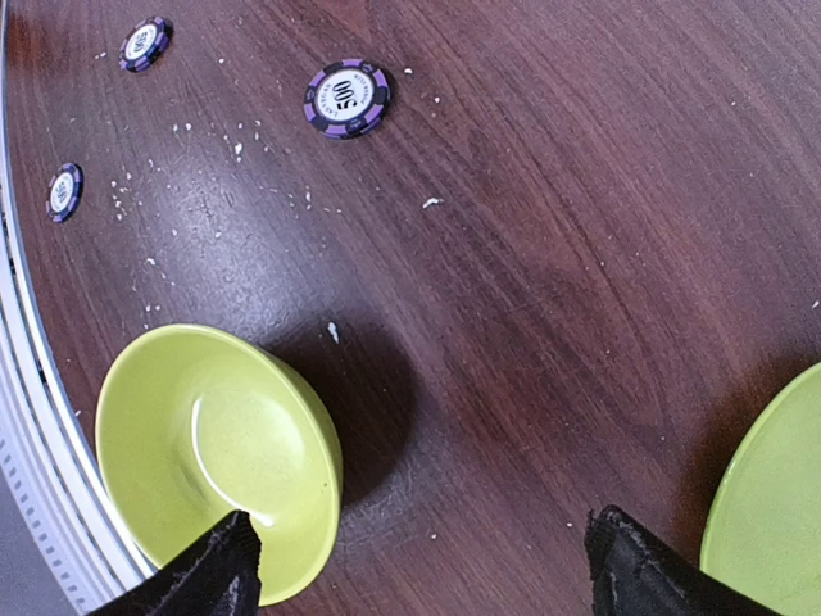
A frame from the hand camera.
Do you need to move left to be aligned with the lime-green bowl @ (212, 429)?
Yes.
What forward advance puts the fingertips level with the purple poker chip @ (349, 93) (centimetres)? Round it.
About 14 cm, forward only.
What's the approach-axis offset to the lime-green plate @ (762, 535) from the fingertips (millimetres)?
26 mm more.
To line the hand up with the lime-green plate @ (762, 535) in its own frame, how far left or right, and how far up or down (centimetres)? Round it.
The in-plane displacement from the gripper axis to the lime-green plate @ (762, 535) amounts to 17 cm to the right and 8 cm down.
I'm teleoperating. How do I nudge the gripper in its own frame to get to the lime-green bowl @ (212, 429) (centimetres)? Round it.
In the end effector's own frame, reaching the lime-green bowl @ (212, 429) takes a move of 10 cm to the left, 4 cm down and 8 cm forward.
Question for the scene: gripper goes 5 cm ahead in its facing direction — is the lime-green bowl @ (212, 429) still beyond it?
Yes.
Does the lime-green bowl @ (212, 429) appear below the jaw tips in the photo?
No.
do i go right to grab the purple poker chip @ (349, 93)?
No.
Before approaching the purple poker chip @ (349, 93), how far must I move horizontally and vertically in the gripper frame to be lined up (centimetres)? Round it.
Move the gripper 3 cm to the left and 10 cm up.
